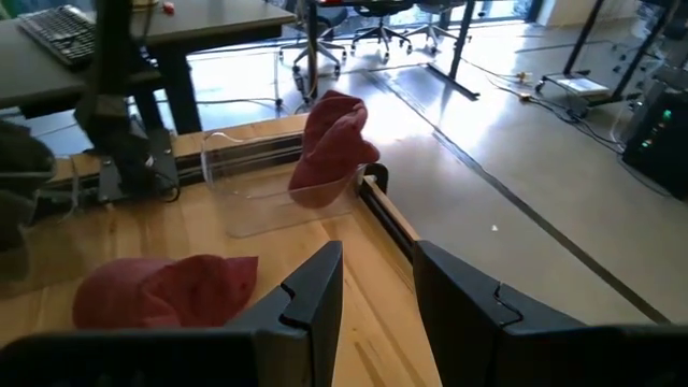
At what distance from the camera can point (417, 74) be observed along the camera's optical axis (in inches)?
133.18

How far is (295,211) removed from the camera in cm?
57.8

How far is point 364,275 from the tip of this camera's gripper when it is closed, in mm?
434

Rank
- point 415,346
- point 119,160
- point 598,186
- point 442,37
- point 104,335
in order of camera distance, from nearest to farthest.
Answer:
point 104,335, point 415,346, point 119,160, point 598,186, point 442,37

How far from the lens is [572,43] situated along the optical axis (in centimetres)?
434.0

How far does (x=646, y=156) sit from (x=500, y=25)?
10.378 feet

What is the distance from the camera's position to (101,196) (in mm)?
590

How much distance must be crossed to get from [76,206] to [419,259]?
688 millimetres

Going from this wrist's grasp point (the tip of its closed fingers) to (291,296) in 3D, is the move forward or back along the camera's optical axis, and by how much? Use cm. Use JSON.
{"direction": "back", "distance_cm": 4.0}

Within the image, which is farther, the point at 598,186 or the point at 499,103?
the point at 499,103

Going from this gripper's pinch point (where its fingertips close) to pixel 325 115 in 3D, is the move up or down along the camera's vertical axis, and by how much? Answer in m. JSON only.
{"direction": "up", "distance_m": 0.149}

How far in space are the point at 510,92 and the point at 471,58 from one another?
2.381 feet

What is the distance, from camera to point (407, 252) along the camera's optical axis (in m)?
0.561

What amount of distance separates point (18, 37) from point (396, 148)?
1.904m

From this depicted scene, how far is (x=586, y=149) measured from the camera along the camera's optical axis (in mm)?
2554

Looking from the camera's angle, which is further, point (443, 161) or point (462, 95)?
point (462, 95)

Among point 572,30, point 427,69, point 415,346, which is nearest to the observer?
point 415,346

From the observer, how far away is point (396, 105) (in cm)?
289.1

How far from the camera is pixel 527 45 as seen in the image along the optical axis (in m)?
4.156

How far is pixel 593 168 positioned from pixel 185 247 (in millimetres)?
2672

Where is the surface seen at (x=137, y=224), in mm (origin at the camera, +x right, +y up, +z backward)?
(-358, -50, -579)

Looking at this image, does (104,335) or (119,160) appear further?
(119,160)

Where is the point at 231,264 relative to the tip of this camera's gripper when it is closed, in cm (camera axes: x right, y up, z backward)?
(-17.3, -7.8, -36.6)

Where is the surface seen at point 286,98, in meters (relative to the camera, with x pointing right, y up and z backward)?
(-0.518, 0.771, -2.798)

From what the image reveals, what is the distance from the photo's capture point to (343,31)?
3.811 metres

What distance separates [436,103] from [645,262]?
1.815 metres

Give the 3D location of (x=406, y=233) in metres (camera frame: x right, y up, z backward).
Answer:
(0.093, -0.065, -0.581)
